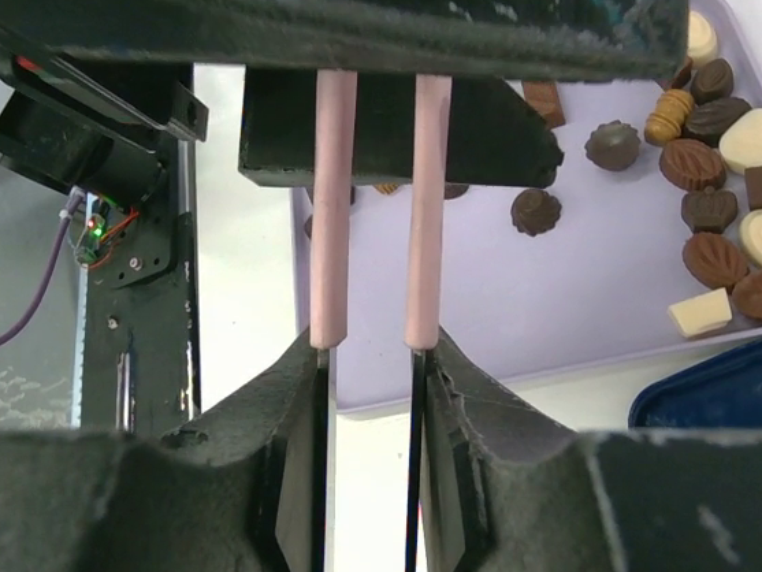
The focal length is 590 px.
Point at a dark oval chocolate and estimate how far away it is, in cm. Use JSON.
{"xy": [713, 115], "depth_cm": 32.0}
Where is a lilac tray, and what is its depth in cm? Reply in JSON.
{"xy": [557, 297], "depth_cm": 34.3}
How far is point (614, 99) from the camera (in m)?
0.366
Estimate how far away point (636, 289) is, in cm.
32.5
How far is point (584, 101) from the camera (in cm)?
37.4
